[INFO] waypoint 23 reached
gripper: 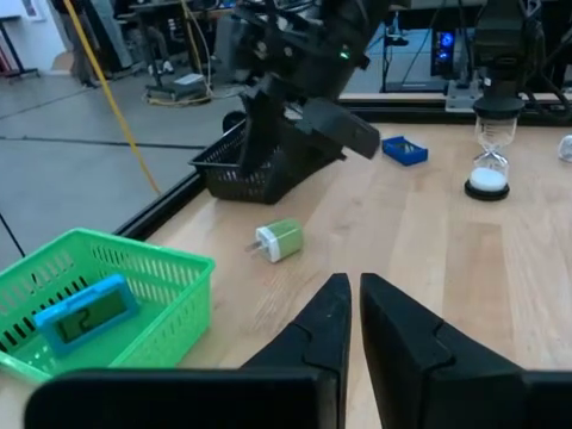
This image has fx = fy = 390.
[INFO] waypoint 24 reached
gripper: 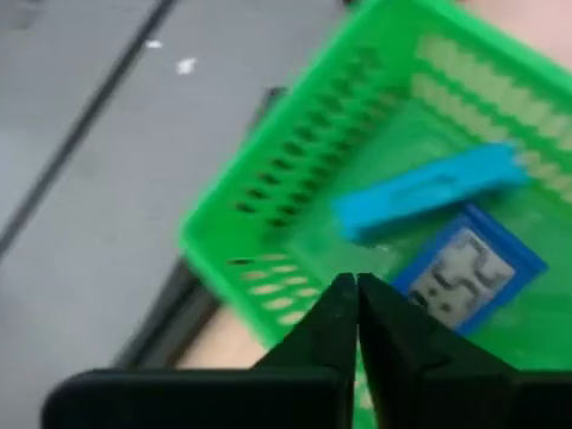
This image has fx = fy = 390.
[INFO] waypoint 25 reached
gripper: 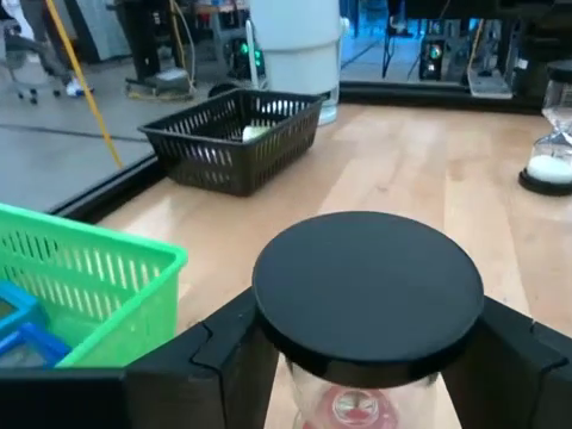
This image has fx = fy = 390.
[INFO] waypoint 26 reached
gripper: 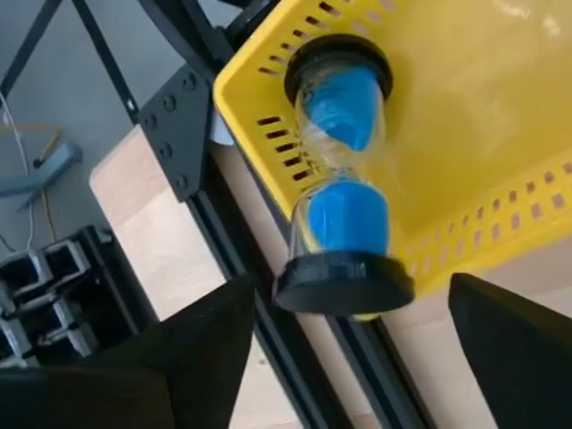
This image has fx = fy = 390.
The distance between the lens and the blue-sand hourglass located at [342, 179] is 13.8 centimeters.
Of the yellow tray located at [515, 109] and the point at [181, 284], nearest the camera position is the yellow tray located at [515, 109].
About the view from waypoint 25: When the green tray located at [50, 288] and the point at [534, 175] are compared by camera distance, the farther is the point at [534, 175].
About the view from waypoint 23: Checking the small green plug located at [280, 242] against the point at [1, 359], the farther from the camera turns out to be the small green plug located at [280, 242].
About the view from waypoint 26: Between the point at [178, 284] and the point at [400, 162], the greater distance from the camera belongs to the point at [178, 284].
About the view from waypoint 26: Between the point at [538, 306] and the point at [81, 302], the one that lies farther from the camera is the point at [81, 302].
